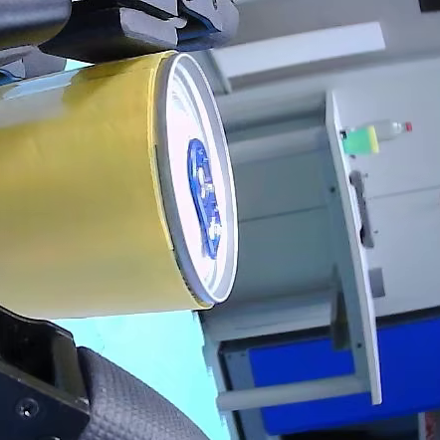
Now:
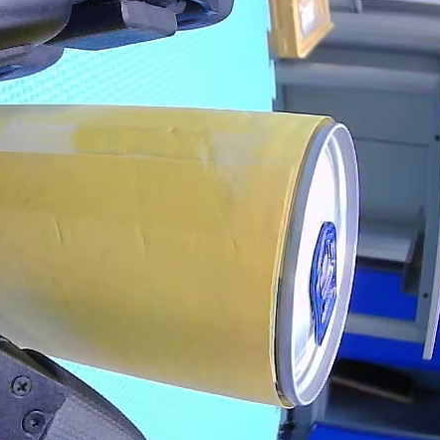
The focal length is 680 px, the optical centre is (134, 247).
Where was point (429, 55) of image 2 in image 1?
[308, 114]
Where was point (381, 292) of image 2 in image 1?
[315, 359]
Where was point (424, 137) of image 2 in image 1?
[320, 197]
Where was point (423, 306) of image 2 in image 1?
[359, 355]
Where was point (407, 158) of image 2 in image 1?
[308, 223]
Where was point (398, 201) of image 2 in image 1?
[309, 268]
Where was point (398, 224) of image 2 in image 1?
[315, 290]
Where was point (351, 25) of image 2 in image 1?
[224, 107]
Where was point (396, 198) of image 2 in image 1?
[307, 265]
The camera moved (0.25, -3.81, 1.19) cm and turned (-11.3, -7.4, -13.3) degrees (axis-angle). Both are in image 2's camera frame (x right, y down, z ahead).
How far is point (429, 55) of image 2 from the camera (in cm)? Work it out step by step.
Match in image 1: (308, 114)
Lens distortion: too large to triangulate
Depth ≈ 202.3 cm
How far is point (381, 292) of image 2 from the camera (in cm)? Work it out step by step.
Match in image 1: (315, 359)
Lens distortion: too large to triangulate
Depth ≈ 246.4 cm
